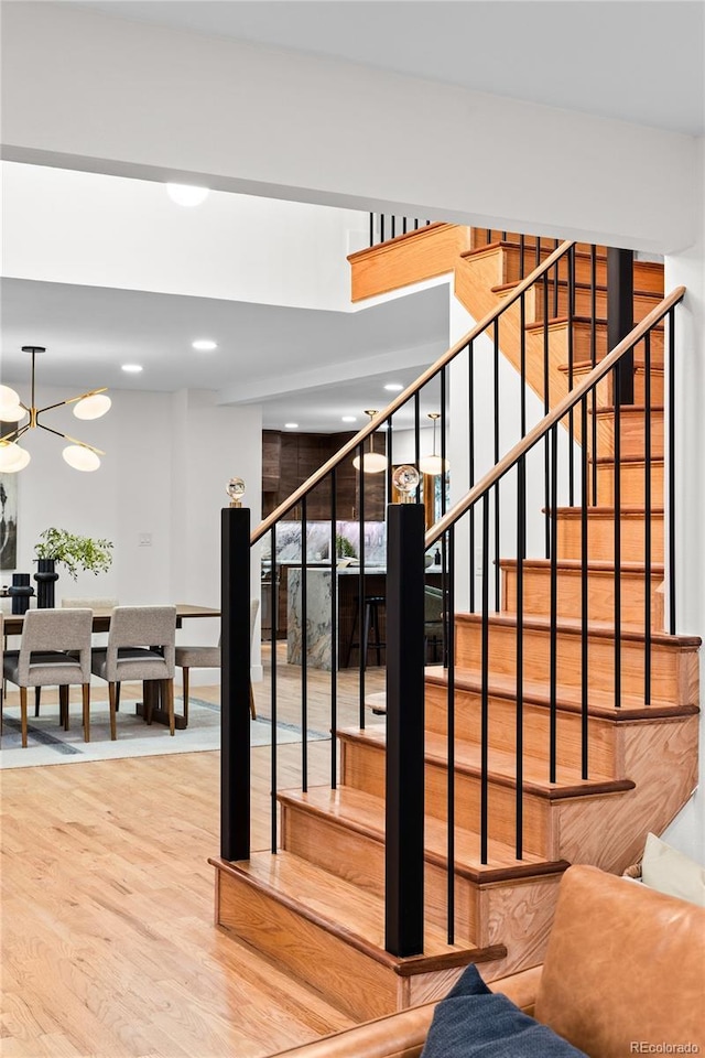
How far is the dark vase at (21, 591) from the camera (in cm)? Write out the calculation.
Opposite edges: (21, 573), (21, 614)
Physical size ≈ 28.5 cm
Size in pixels = 614 − 573 = 41 px
Focal length ≈ 1110 px
Depth = focal length × physical size / size in pixels = 1110 × 28.5 / 41 = 771.6 cm
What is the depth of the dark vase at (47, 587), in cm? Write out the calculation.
Opposite edges: (45, 558), (45, 609)
Physical size ≈ 34.8 cm
Size in pixels = 609 − 558 = 51 px
Depth = focal length × physical size / size in pixels = 1110 × 34.8 / 51 = 757.4 cm
